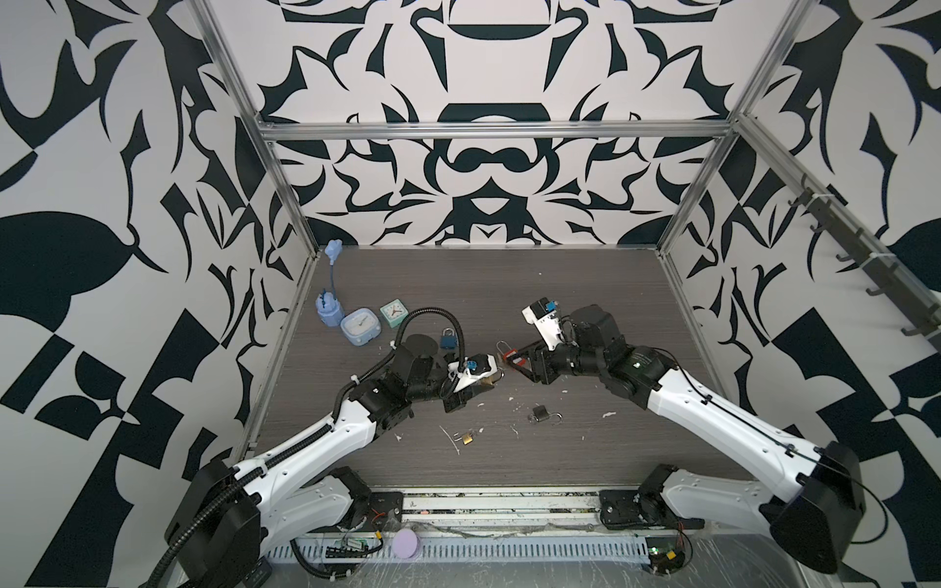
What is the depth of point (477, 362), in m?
0.64
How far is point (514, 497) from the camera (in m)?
0.78
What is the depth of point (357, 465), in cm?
81.7
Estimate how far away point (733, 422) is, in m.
0.47
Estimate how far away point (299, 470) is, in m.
0.46
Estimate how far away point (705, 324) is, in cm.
110.1
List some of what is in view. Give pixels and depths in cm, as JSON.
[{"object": "blue flower toy", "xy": [330, 312], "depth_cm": 99.9}, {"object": "purple round lid", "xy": [404, 540], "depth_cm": 64.5}, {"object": "black padlock", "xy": [540, 413], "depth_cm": 88.5}, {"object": "white cable duct", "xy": [282, 551], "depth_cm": 71.2}]
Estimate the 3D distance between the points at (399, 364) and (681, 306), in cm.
94.2
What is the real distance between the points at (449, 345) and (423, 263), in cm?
35.7
